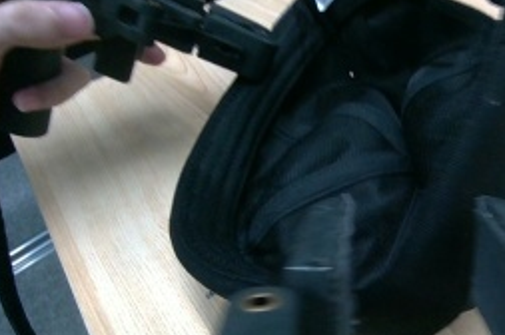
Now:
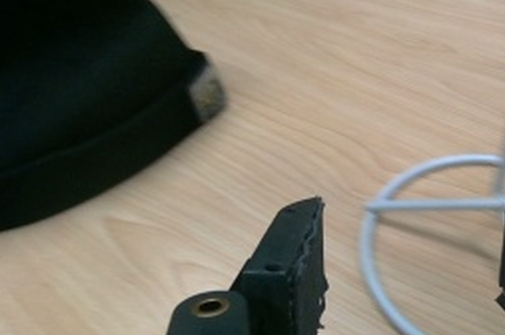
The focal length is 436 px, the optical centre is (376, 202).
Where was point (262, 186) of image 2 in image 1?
out of view
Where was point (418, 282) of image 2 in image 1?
out of view
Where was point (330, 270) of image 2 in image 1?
out of view
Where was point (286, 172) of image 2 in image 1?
out of view
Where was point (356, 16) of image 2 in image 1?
out of view
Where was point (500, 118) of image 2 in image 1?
out of view
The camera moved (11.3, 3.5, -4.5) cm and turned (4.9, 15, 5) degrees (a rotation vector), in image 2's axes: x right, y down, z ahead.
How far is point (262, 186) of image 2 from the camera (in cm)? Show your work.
Same point in image 1: out of view, so can't triangulate
Estimated depth ≈ 25.5 cm
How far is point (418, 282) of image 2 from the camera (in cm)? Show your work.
Same point in image 1: out of view, so can't triangulate
Estimated depth ≈ 20.7 cm
